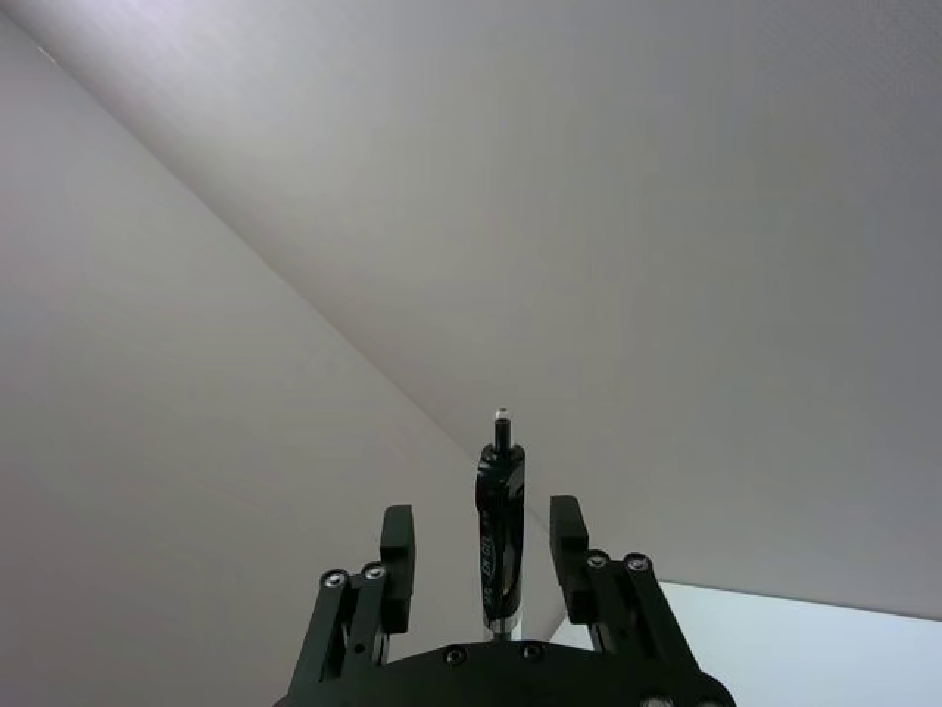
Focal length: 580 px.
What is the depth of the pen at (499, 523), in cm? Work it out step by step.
Real span ≈ 1.3 cm
Endpoints: (479, 523), (524, 523)
Span in pixels = 524 − 479 = 45 px
Depth = focal length × real span / span in pixels = 580 × 1.3 / 45 = 16.8 cm
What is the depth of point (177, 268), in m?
0.767
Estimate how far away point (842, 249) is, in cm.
26.1
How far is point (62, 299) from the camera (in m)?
0.702
